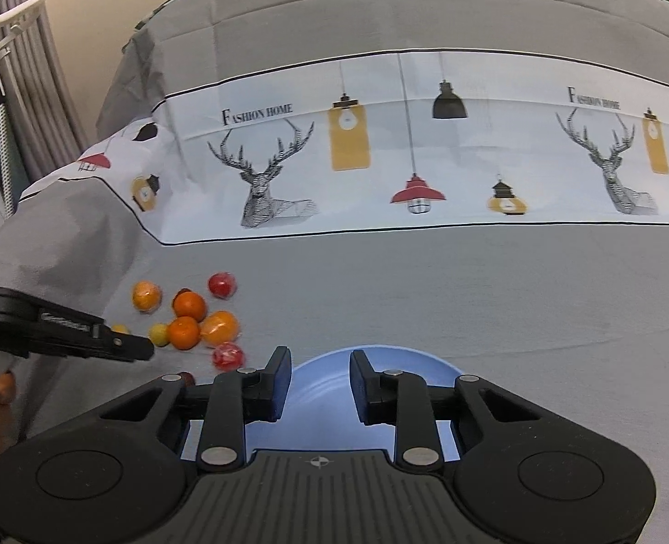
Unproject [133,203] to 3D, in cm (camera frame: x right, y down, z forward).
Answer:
(-32.1, -11.1, 47.3)

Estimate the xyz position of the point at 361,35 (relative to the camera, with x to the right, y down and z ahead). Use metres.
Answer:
(0.048, -0.395, 0.473)

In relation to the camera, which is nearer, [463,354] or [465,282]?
[463,354]

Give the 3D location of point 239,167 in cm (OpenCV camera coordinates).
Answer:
(-16.8, -18.7, 57.4)

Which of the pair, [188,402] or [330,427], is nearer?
[188,402]

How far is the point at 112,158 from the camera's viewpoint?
47.6cm

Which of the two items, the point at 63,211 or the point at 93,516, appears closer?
the point at 93,516

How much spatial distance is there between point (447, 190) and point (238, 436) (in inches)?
19.35

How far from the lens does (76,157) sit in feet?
2.609

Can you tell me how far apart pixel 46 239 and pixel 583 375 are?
624 millimetres

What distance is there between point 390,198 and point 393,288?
0.179m

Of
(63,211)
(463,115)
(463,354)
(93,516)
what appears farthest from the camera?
(463,115)

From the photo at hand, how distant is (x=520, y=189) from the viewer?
0.469 m

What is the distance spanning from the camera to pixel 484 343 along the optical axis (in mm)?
299

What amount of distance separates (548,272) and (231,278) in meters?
0.383

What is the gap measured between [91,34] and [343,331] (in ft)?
3.486

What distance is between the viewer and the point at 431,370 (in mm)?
269

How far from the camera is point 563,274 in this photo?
344 millimetres

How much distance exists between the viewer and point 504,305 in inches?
12.93

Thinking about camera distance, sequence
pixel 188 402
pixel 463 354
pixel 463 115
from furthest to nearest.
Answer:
pixel 463 115, pixel 463 354, pixel 188 402

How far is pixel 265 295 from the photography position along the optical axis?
398mm

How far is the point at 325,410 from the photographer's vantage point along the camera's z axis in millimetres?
269

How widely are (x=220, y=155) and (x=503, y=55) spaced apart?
0.534m
